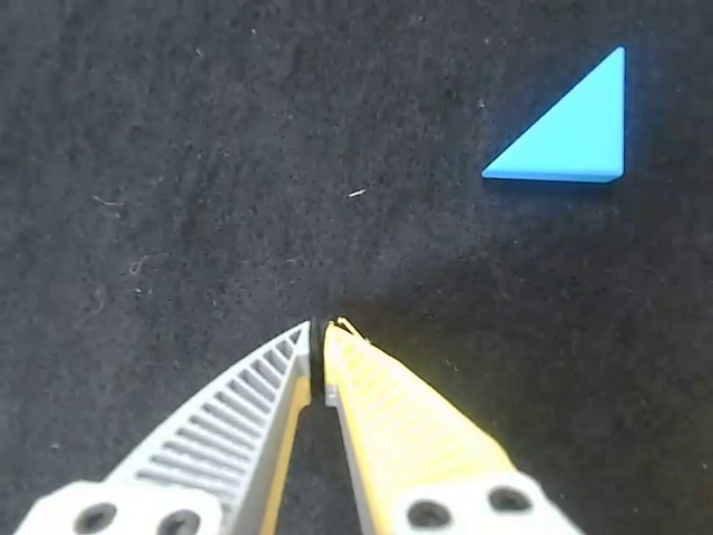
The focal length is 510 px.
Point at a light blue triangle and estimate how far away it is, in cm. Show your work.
Location: (568, 128)
Endpoints: (549, 108), (614, 180)
Apparent size = sqrt((614 - 549)**2 + (180 - 108)**2) = 97 px
True size ~ 2.4 cm
Depth = focal length * true size / apparent size = 510 * 2.4 / 97 = 12.6 cm
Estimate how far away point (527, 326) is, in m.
0.136
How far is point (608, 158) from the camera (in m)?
0.127
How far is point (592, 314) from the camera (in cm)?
13.6
